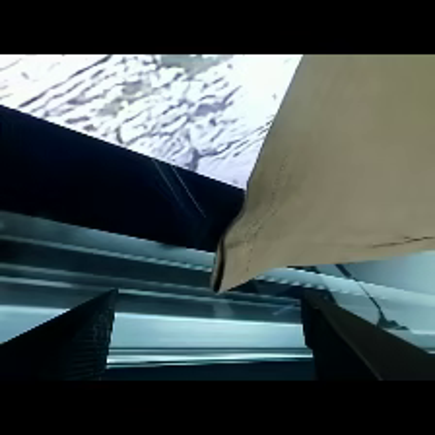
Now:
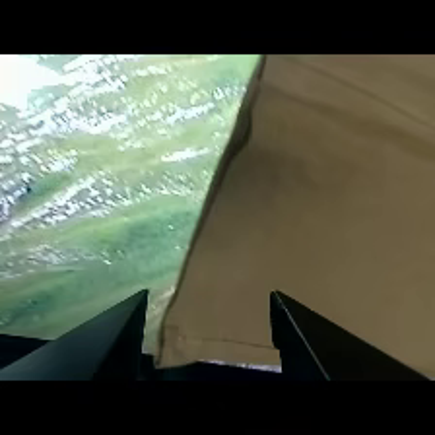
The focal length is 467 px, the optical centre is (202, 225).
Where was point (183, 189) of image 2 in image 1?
out of view
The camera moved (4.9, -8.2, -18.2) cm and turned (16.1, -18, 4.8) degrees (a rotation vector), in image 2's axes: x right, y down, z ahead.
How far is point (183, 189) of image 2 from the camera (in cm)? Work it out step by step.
Same point in image 1: out of view, so can't triangulate
Depth ≈ 29.6 cm
